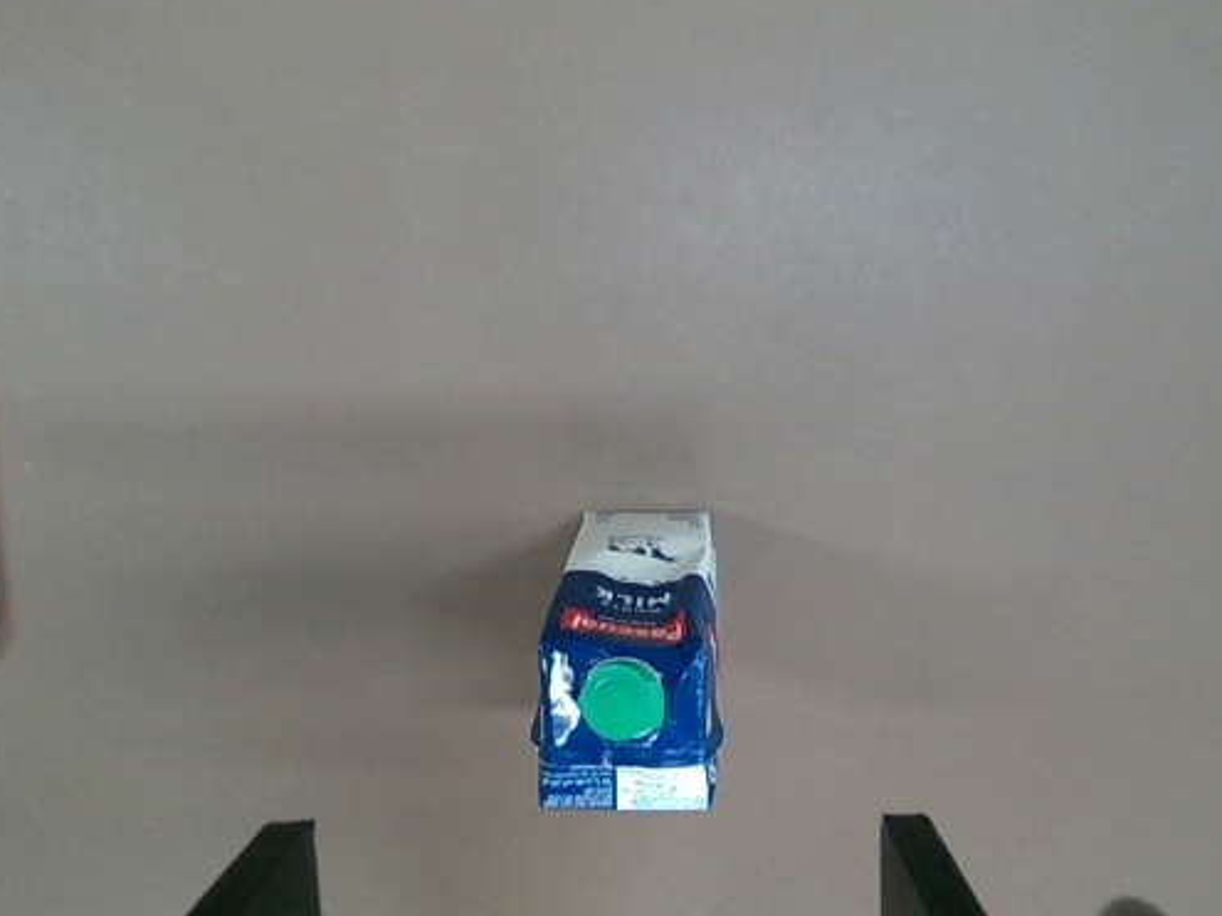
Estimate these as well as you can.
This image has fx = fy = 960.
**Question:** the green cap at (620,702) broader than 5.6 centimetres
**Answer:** No.

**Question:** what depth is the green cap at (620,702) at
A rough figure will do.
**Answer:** 38 centimetres.

